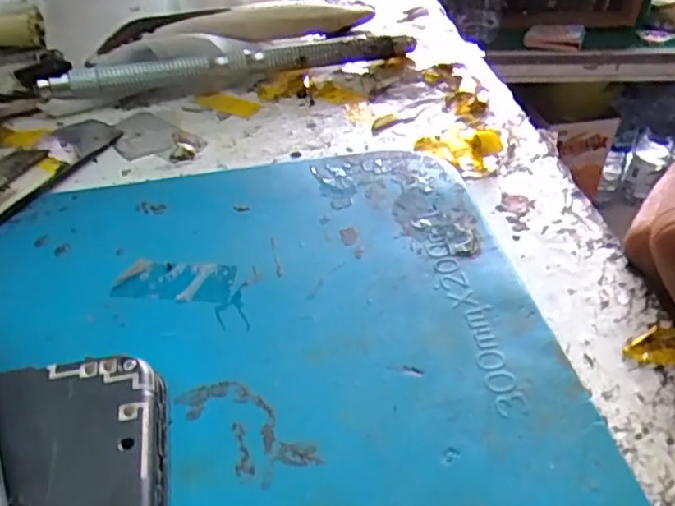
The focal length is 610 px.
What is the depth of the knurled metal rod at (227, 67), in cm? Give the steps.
Opposite edges: (37, 88), (414, 45)
Physical size ≈ 13.5 cm
Size in the image = √((414 − 37)² + (88 − 45)²) = 379 px
Depth = focal length × physical size / size in the image = 610 × 13.5 / 379 = 21.7 cm
